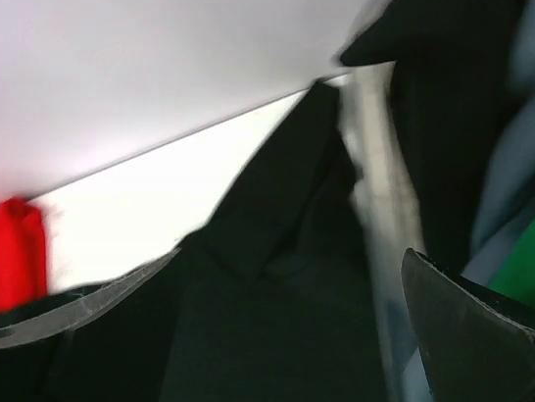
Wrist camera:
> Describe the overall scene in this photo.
The view is close-up and blurry, with black, fabric-like material filling much of the middle and bottom and more dark material at the upper right. A pale surface lies behind it at the upper left, with something red at the left edge and blue-grey and green areas at the right. Two dark gripper fingers reach in from the lower corners.
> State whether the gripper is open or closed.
Open
> How far apart sideways are the gripper tips and the black cloth at [271, 365], and in what direction? Answer in millimetres.
left by 20 mm
